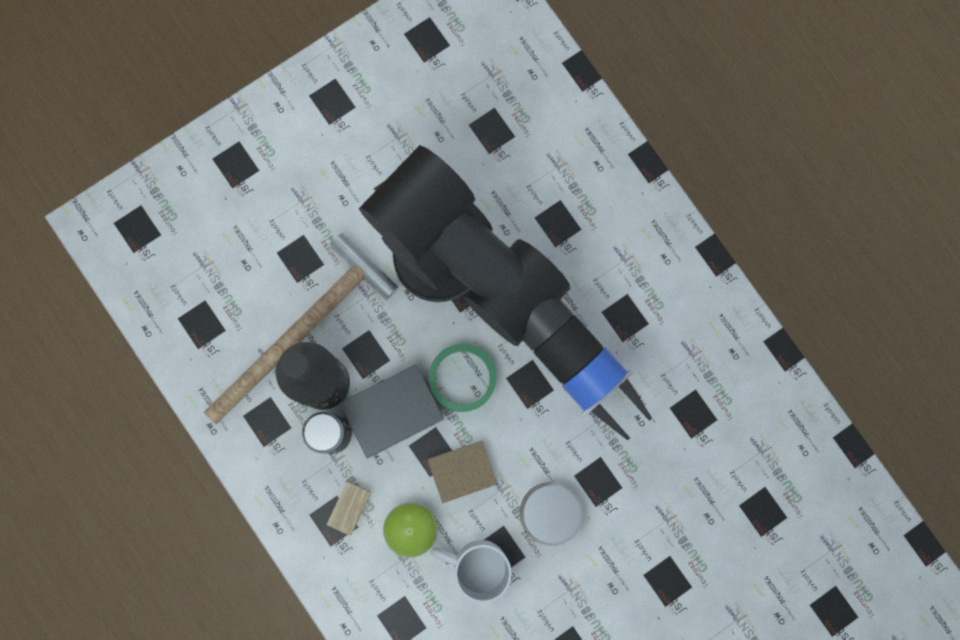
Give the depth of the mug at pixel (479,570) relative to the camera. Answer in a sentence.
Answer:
The camera is 5ft from the mug at pixel (479,570).
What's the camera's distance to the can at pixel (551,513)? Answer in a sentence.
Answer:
The depth is 5ft.
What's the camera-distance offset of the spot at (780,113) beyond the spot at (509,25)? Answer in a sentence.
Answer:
The gap is 3ft.
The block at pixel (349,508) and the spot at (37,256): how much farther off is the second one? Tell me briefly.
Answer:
3ft more distance.
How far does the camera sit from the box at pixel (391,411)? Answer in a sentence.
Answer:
The depth is 5ft.
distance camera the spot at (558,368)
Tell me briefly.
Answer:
Maybe 5ft.
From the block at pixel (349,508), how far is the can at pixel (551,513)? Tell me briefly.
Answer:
About 1ft, straight-line.
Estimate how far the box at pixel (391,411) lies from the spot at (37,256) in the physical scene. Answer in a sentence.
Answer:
It comes to 4ft.
